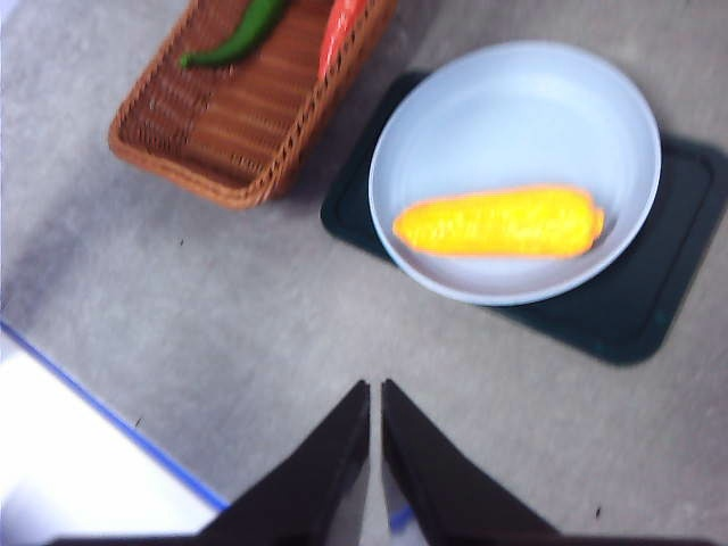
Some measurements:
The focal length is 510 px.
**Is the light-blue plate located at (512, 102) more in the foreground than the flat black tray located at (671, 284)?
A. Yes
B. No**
B. No

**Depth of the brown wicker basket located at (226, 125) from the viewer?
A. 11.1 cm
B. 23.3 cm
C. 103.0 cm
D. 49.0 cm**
D. 49.0 cm

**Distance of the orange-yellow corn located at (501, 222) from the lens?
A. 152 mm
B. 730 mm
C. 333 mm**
C. 333 mm

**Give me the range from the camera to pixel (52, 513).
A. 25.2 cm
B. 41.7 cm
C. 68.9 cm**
B. 41.7 cm

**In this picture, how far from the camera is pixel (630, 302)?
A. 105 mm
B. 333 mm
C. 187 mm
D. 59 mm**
B. 333 mm

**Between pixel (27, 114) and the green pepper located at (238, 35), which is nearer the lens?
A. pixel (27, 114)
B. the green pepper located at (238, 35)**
B. the green pepper located at (238, 35)

